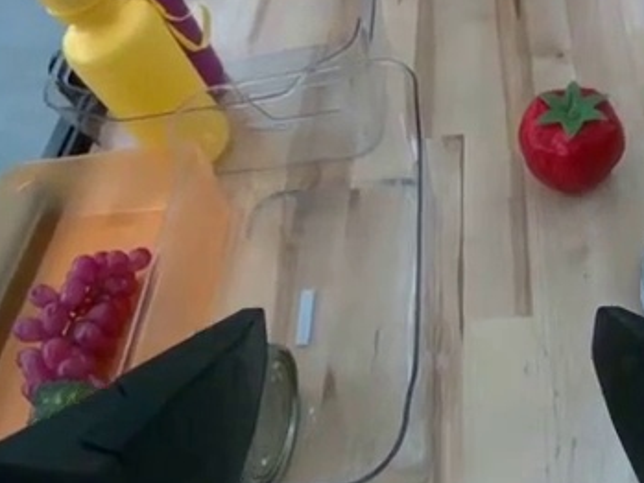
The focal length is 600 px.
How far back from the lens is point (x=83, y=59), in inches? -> I'd estimate 16.3 inches.
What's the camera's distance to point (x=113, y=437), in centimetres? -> Maybe 6.3 centimetres.
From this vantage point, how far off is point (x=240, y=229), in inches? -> It's roughly 18.7 inches from the lens.
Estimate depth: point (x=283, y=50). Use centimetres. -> I'd say 58.0 centimetres.
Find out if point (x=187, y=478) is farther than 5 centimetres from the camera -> Yep
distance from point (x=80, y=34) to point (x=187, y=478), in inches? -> My estimate is 15.8 inches.
